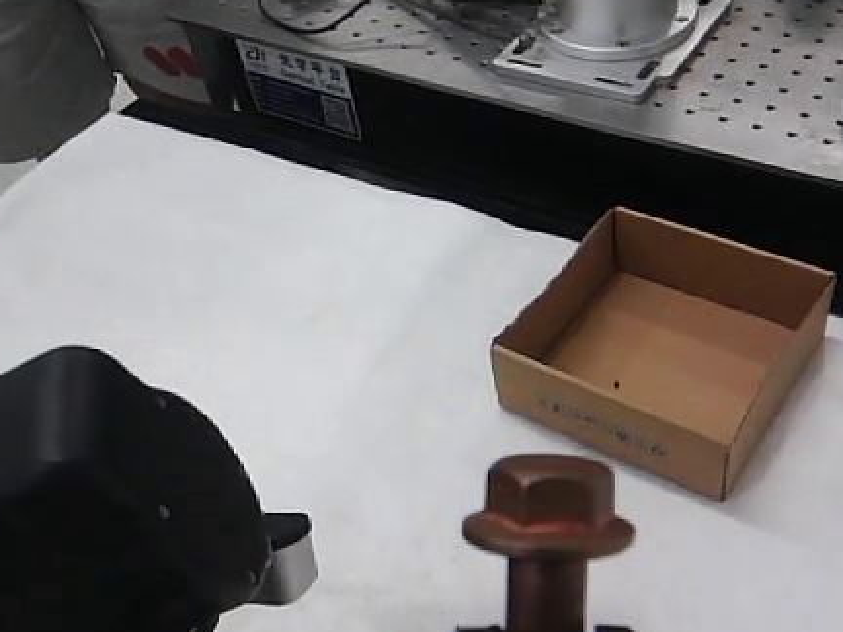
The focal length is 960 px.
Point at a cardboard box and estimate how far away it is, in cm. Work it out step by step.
Position in the image: (662, 350)
Edges: (544, 290), (788, 392)
Apparent size = sqrt((788 - 544)**2 + (392 - 290)**2) = 264 px
True size ~ 15.5 cm
Depth = focal length * true size / apparent size = 960 * 15.5 / 264 = 56.4 cm
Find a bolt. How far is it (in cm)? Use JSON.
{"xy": [551, 519], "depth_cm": 10.7}
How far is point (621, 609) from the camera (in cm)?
48.7
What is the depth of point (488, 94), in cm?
70.9
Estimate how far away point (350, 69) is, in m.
0.76
